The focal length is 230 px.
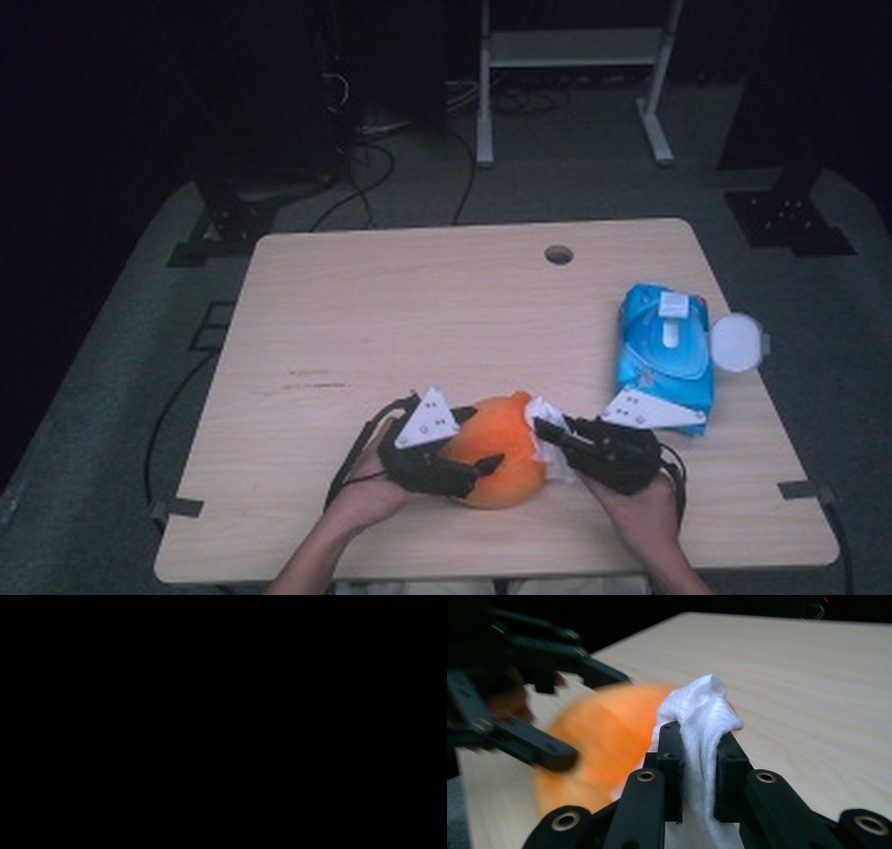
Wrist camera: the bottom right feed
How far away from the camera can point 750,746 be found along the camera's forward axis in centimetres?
22.5

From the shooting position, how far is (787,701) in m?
0.27

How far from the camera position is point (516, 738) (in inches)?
4.51

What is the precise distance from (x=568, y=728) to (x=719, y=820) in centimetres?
8.2

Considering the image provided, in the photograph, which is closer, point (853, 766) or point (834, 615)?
point (853, 766)

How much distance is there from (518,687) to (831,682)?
1.095ft

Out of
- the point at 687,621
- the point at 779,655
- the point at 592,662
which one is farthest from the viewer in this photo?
the point at 687,621

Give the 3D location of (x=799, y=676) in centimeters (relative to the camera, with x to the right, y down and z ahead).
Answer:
(17.4, -6.2, 30.4)

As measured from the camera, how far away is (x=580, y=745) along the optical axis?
0.11 metres

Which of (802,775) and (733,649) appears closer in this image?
(802,775)

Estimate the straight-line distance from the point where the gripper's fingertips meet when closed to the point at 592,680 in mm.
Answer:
95

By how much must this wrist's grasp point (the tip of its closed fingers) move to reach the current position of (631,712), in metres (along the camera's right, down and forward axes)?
(-0.028, -0.011, 0.002)

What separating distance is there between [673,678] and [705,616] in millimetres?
329

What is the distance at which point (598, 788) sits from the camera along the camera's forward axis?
9.5 centimetres

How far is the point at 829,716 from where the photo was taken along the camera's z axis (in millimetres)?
236

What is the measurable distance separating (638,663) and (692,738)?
1.240 ft

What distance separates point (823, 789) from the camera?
0.18 meters

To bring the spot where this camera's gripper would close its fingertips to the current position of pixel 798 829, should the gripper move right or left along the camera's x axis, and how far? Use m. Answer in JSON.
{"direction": "right", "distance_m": 0.018}

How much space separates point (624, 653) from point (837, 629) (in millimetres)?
407

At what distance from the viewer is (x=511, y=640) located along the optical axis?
0.15 metres

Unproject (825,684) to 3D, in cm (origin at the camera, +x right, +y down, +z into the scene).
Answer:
(19.3, -4.7, 28.0)

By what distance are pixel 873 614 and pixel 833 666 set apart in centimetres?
151.3

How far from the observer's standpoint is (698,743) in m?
0.09

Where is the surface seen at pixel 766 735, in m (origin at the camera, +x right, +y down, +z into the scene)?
(0.099, 0.012, 0.232)

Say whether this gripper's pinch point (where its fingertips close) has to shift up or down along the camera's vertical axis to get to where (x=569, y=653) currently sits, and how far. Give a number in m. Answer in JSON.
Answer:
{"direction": "up", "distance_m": 0.056}

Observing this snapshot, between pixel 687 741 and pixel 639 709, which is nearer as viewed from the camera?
pixel 687 741

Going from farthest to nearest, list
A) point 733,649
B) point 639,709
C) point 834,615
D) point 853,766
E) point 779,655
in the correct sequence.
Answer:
point 834,615 > point 733,649 > point 779,655 > point 853,766 > point 639,709
